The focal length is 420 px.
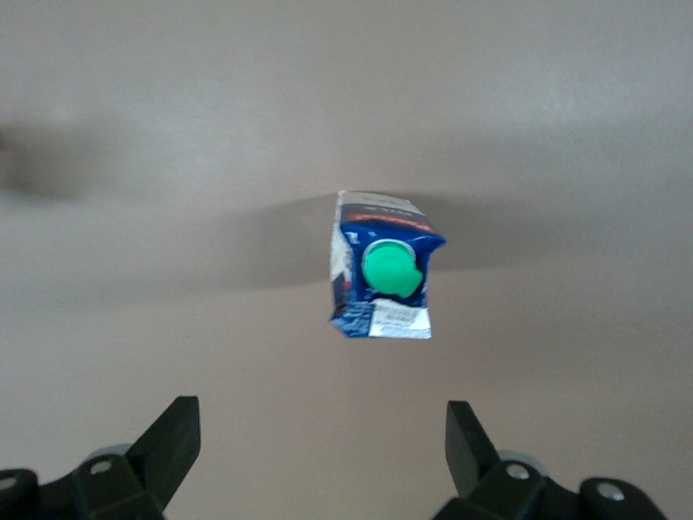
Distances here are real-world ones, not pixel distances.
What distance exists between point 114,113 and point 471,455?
456mm

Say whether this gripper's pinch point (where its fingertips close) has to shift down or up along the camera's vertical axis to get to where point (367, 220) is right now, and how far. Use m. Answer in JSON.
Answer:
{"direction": "up", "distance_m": 0.091}

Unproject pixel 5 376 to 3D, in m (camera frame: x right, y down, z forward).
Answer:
(-0.412, 0.134, 0.499)

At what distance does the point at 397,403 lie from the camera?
512mm

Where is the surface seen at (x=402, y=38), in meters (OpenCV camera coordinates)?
(0.051, -0.219, 0.403)

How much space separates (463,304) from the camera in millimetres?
478

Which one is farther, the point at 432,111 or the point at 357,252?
the point at 432,111

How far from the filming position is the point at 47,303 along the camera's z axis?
475 millimetres

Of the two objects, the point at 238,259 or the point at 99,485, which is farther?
the point at 238,259

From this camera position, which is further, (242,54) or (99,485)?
(242,54)

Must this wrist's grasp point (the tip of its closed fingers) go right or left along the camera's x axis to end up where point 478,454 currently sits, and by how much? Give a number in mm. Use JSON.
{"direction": "right", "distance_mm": 46}

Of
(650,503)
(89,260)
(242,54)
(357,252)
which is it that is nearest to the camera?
(650,503)

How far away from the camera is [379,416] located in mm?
517

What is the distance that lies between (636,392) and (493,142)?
0.357 metres

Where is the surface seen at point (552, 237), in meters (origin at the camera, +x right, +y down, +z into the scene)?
(0.222, -0.029, 0.457)

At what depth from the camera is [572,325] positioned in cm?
48.5

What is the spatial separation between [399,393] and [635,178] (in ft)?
1.159

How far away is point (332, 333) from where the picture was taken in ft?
1.598

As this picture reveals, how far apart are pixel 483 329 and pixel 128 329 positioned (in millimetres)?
413

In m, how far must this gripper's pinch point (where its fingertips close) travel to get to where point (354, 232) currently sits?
0.130

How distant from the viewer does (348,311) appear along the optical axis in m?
0.265

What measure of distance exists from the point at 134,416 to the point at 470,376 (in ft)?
1.361

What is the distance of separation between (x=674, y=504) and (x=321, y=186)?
0.620 metres

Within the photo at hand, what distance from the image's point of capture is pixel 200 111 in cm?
42.0

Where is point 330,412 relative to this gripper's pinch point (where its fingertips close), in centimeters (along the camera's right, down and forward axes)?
(-1.3, 11.9, 35.1)

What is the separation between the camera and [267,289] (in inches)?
18.60

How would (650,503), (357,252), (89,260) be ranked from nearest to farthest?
(650,503), (357,252), (89,260)
